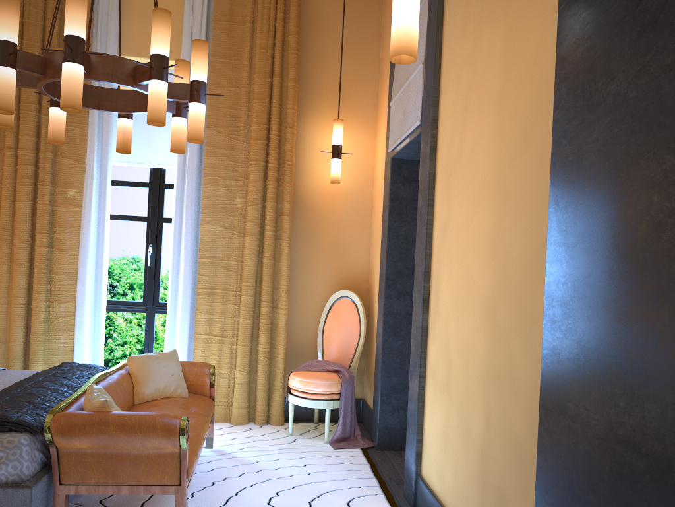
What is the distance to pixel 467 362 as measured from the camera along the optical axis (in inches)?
103

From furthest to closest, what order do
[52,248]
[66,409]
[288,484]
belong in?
1. [52,248]
2. [288,484]
3. [66,409]

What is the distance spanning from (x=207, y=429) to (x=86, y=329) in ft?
5.81

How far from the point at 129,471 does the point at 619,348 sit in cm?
226

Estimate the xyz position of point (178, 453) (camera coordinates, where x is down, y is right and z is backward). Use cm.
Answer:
(86, -73, -268)

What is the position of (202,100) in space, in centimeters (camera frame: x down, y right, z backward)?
(-87, -71, -307)

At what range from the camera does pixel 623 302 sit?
1.14 m

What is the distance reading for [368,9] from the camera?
16.8 feet

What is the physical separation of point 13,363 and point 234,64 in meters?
2.96

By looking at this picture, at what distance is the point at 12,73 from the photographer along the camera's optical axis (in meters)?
2.65

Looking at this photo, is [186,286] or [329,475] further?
[186,286]

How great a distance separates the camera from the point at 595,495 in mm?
1198

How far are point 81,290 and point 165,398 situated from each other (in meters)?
1.43

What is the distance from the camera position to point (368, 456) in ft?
13.6

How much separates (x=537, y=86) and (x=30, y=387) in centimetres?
285

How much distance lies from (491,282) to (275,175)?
110 inches

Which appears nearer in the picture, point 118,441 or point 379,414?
point 118,441

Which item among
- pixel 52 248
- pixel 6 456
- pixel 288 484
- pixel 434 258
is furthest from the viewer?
pixel 52 248

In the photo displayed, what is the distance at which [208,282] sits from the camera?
4816mm

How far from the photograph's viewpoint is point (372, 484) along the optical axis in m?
3.59

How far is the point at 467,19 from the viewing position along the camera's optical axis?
2.85 metres

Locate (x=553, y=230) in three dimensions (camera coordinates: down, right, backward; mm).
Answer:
(-86, 528, -1430)

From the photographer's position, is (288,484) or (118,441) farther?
(288,484)
